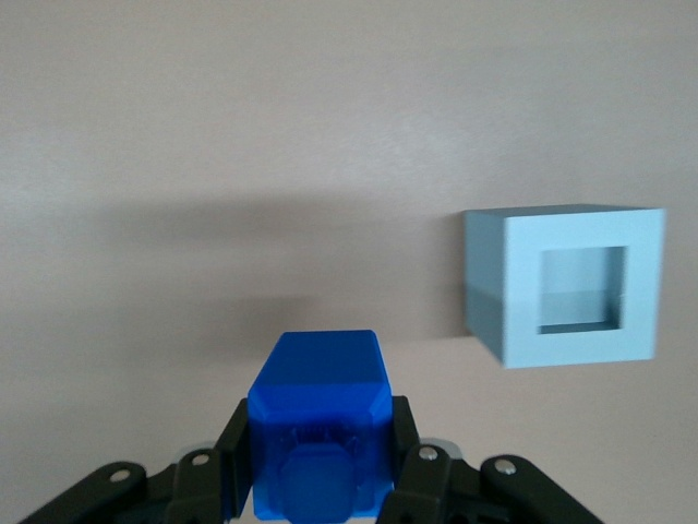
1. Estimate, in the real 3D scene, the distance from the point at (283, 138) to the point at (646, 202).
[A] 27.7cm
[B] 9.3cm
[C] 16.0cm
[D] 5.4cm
A
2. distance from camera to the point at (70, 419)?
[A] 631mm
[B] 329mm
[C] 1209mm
B
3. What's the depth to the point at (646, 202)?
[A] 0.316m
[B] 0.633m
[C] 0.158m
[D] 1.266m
A
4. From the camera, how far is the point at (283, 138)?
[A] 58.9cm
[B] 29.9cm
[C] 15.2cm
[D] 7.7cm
B
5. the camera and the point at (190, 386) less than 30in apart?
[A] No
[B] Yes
B
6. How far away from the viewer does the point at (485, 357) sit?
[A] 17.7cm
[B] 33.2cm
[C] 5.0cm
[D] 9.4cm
B
